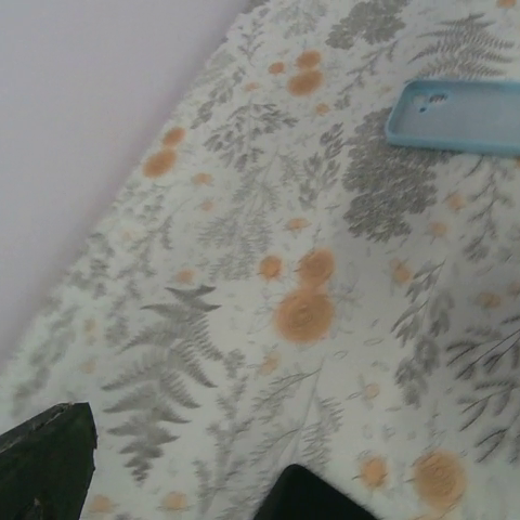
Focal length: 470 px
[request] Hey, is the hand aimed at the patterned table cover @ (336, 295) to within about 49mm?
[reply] No.
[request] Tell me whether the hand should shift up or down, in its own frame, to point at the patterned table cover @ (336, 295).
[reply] Down.
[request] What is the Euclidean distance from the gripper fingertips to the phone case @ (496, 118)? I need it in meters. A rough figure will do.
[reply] 0.38m.
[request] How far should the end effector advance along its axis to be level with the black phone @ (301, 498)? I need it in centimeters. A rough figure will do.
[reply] 12cm.
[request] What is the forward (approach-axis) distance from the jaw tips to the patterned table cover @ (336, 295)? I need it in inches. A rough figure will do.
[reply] 9in.
